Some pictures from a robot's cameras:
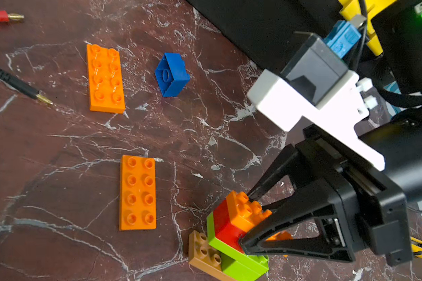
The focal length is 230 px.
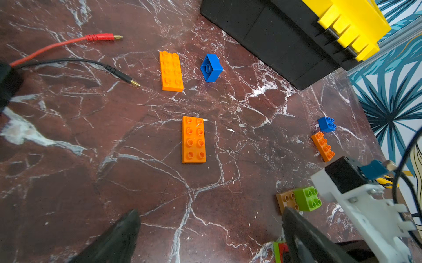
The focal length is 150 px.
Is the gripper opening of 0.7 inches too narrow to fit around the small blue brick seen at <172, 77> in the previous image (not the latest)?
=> yes
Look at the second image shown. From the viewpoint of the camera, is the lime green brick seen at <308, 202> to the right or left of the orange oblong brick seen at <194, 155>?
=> right
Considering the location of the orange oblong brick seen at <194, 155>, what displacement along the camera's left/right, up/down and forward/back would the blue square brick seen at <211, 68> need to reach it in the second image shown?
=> 1.0 inches to the left, 5.2 inches down, 2.2 inches back
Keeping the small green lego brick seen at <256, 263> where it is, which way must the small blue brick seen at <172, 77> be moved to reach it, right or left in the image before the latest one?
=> right
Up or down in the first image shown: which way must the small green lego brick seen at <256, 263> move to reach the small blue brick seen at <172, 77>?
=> up
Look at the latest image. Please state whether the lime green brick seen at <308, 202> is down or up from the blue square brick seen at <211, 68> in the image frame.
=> down
